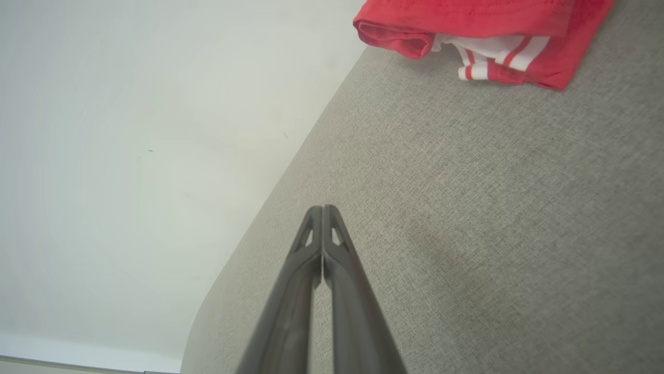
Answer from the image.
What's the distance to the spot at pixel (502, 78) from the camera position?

The spot at pixel (502, 78) sits about 16.0cm away.

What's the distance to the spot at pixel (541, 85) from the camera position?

The spot at pixel (541, 85) sits about 14.4cm away.

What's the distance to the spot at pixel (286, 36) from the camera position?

The spot at pixel (286, 36) sits about 50.3cm away.

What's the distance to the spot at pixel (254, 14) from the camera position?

The spot at pixel (254, 14) sits about 47.2cm away.

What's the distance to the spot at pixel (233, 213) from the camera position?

The spot at pixel (233, 213) sits about 67.1cm away.

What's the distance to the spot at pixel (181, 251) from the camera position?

The spot at pixel (181, 251) sits about 69.2cm away.

